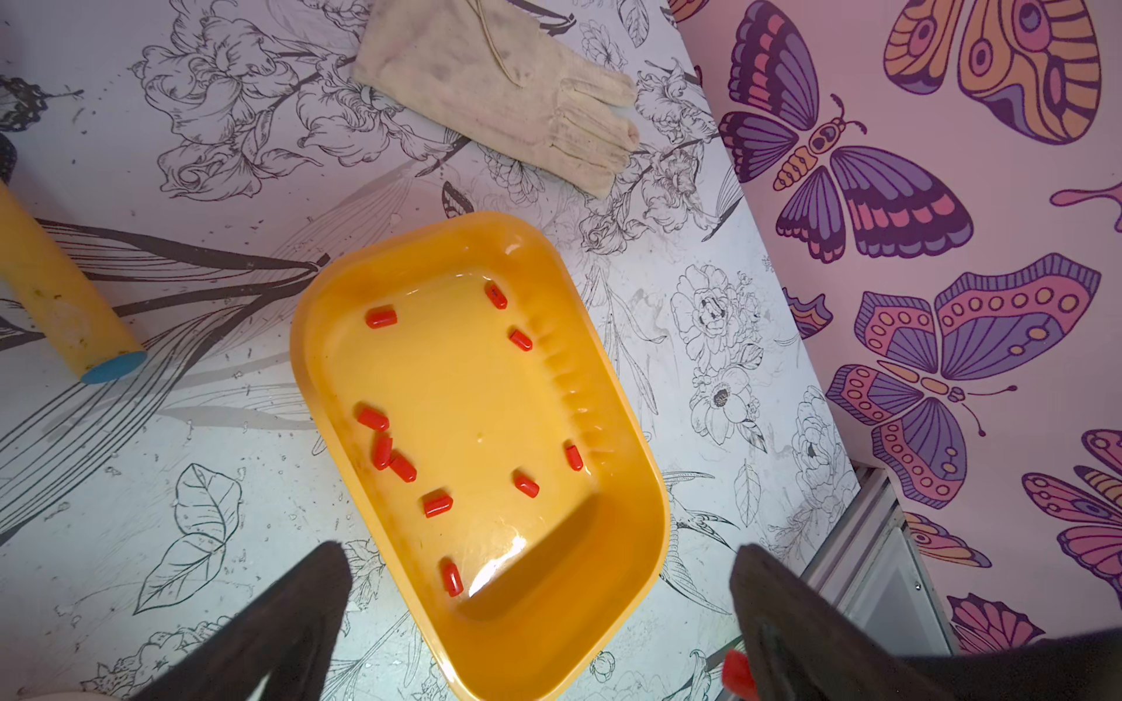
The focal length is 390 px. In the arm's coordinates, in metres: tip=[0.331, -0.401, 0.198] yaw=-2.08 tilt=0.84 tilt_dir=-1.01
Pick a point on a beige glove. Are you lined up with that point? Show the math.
Beige glove: pixel (504, 90)
Where the gripper would land, going straight down: (408, 492)
Gap right in the image ≈ 0.053 m
Gap up in the image ≈ 0.305 m
Image right, in the arm's axes = (cos(yaw), sin(yaw)) = (cos(-2.08), sin(-2.08)) = (-0.487, -0.873)
Image up, in the arm's axes = (-sin(yaw), cos(yaw)) = (0.873, -0.487)
Move = gap right × image right + gap up × image up = 0.053 × (-0.487, -0.873) + 0.305 × (0.873, -0.487) = (0.240, -0.195) m
Goal = tip + move = (0.331, -0.401) + (0.240, -0.195) = (0.571, -0.596) m
Length of the move = √(0.240² + (-0.195)²) = 0.309 m
Lined up (within 0.02 m)? 0.309 ≥ 0.02, so no
